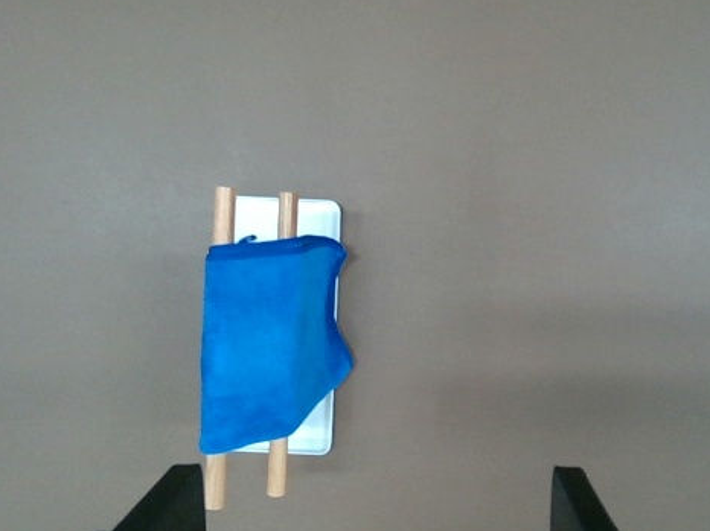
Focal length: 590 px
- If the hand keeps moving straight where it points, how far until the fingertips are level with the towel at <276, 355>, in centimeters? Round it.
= 29
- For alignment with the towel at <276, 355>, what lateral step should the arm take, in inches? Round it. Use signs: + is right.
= -4
